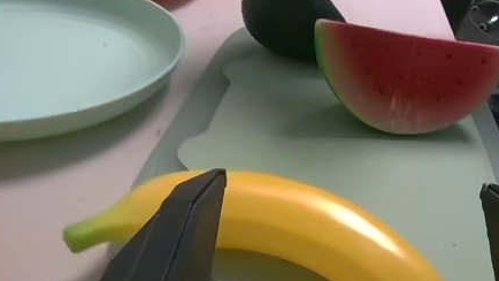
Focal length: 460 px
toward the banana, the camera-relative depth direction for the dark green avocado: closer
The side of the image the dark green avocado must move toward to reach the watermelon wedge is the right.
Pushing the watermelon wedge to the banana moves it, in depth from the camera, closer
